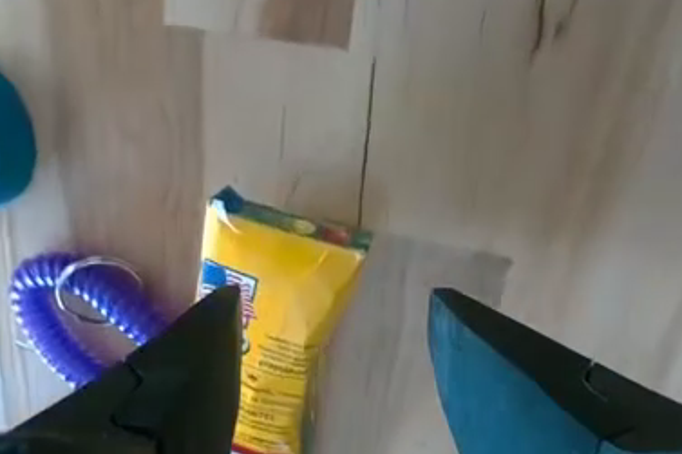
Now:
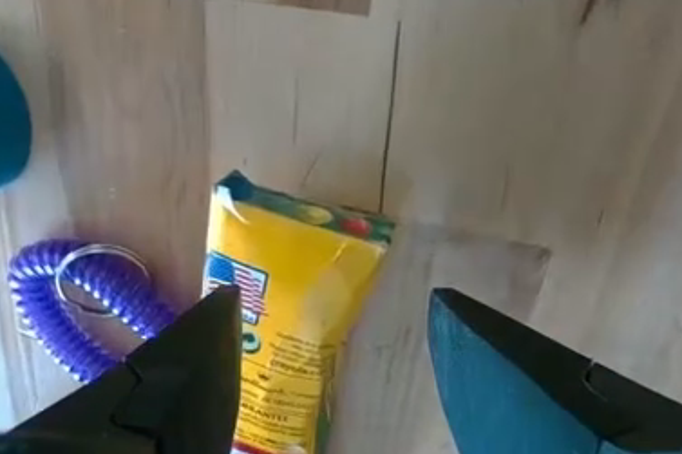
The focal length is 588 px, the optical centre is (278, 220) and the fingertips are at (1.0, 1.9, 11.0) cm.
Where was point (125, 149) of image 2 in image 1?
[125, 168]
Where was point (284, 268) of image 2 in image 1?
[273, 274]
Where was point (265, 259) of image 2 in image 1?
[255, 266]
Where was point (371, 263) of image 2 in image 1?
[351, 269]
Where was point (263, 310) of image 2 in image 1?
[252, 313]
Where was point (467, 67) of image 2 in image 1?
[434, 96]
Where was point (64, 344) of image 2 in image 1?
[60, 354]
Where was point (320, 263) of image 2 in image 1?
[305, 270]
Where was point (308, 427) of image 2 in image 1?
[293, 426]
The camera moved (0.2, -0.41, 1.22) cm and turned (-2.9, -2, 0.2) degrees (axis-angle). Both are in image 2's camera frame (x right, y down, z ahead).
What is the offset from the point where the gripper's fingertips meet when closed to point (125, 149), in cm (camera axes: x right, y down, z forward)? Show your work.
Match in image 1: (125, 168)
Lens distortion: small
Corrected for the turn = (125, 168) rotated by (2.9, 2, -0.2) degrees = (146, 139)
Disparity in x = 146 - 125 = 21 px
Pixels from centre = 146 - 278 = -132 px
Depth = (focal length * move right - pixels from centre * move ahead) / disparity = (588 * 0.2 - (-132) * 1.22) / 21 = (117.6 - (-161.04)) / 21 = 278.64 / 21 = 13.3 cm
Right of the camera = (x - centre x) * depth / focal length = (125 - 278) * 13.3 / 588 = -3.5 cm
Down from the camera = (y - centre y) * depth / focal length = (149 - 220) * 13.3 / 588 = -1.6 cm
From the fingertips = (right, down, depth) - fingertips = (-3.5, -1.6, 13.3) - (1.0, 1.9, 11.0) = (-4.5, -3.5, 2.3) cm
Between the fingers? no
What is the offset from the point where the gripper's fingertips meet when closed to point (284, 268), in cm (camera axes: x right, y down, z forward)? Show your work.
Match in image 1: (273, 274)
Lens distortion: small
Corrected for the turn = (273, 274) rotated by (2.9, 2, -0.2) degrees = (294, 244)
Disparity in y = 244 - 268 = -24 px
Pixels from centre = 244 - 220 = 24 px
Depth = (focal length * move down - pixels from centre * move ahead) / disparity = (588 * (-0.41) - 24 * 1.22) / (-24) = (-241.08 - 29.28) / (-24) = -270.36 / (-24) = 11.3 cm
Right of the camera = (x - centre x) * depth / focal length = (284 - 278) * 11.3 / 588 = 0.1 cm
Down from the camera = (y - centre y) * depth / focal length = (268 - 220) * 11.3 / 588 = 0.9 cm
From the fingertips = (right, down, depth) - fingertips = (0.1, 0.9, 11.3) - (1.0, 1.9, 11.0) = (-0.9, -1.0, 0.3) cm
Between the fingers? maybe
